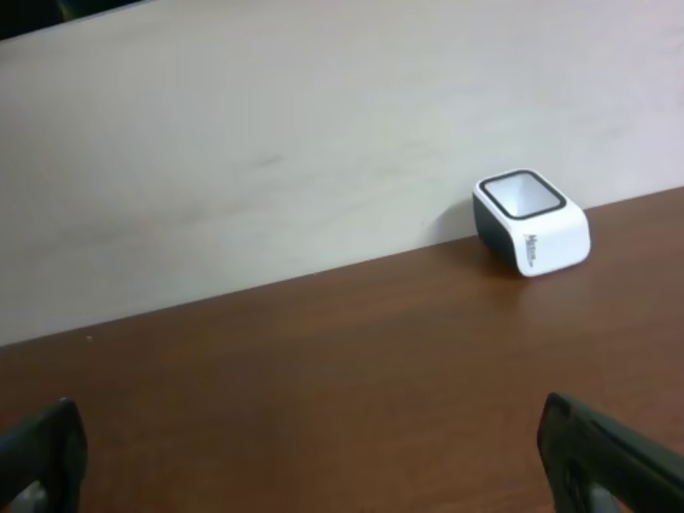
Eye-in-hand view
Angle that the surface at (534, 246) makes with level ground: 83 deg
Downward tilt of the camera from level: 25 deg
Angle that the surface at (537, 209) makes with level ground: 15 deg
